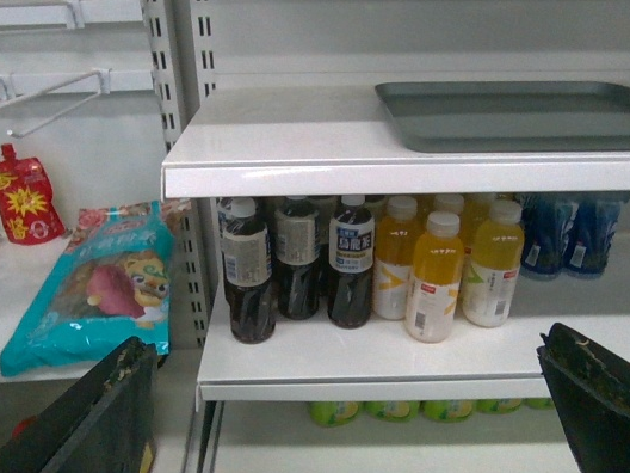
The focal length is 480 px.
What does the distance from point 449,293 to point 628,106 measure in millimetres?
345

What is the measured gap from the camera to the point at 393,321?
0.73 meters

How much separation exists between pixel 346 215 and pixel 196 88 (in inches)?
14.52

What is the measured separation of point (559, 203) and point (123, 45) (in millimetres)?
722

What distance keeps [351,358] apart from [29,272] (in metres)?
0.52

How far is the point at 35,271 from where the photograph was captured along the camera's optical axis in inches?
29.57

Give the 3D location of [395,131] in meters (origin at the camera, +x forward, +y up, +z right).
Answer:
(0.563, 0.122, 0.093)

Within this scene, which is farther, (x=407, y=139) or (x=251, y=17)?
(x=251, y=17)

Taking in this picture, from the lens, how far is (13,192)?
0.78m

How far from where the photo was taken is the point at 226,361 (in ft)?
2.16

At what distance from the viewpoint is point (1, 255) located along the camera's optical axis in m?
0.79

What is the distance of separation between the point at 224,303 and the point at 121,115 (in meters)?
0.36

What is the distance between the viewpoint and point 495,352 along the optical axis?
2.197ft

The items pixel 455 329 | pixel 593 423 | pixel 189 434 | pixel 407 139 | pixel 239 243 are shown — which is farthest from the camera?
pixel 189 434

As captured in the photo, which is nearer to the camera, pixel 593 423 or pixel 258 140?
pixel 593 423

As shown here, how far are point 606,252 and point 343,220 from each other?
484 mm

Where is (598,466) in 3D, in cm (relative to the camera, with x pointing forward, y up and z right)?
(8.7, -4.2, 5.1)

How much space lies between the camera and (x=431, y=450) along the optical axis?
829 millimetres

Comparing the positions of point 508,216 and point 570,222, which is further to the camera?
point 570,222

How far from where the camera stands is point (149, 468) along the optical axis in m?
0.78

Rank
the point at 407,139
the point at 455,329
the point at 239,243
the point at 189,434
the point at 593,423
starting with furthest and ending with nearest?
the point at 189,434, the point at 455,329, the point at 239,243, the point at 407,139, the point at 593,423

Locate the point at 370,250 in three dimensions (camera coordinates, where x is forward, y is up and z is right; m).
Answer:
(0.662, -0.018, 0.075)

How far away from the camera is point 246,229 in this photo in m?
0.61
